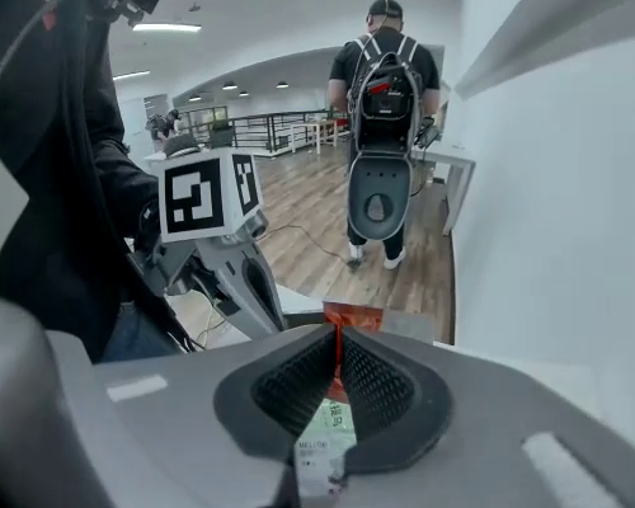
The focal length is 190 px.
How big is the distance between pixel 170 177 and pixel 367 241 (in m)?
1.618

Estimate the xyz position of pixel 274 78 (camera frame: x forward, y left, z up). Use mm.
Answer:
(3565, 1185, 4249)

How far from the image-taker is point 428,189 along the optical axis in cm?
245.4

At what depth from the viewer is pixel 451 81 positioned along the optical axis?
160.1 centimetres

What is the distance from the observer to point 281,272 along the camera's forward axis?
4.758ft

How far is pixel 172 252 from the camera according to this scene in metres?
0.137

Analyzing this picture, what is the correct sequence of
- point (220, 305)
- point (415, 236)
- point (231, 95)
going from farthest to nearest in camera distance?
point (231, 95) > point (415, 236) > point (220, 305)

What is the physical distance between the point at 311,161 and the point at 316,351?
4060 mm

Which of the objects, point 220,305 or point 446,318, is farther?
point 446,318

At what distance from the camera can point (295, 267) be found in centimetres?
148.0

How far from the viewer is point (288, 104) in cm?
435.3

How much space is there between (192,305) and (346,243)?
1.261 m

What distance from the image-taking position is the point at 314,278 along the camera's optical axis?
1385 mm

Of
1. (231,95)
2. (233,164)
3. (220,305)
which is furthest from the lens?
(231,95)

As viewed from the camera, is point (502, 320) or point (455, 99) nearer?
point (502, 320)

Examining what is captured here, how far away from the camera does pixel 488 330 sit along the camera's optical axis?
55.7 cm

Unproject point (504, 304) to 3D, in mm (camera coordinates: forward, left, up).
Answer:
(494, -653, -202)

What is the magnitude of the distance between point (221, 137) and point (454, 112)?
14.202 ft

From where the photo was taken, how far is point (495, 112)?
71.4cm

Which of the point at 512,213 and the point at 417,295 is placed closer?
the point at 512,213

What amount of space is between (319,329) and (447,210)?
2.538 meters

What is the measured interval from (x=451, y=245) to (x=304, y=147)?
182.37 inches

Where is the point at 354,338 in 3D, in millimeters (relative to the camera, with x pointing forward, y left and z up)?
(98, -19, -45)
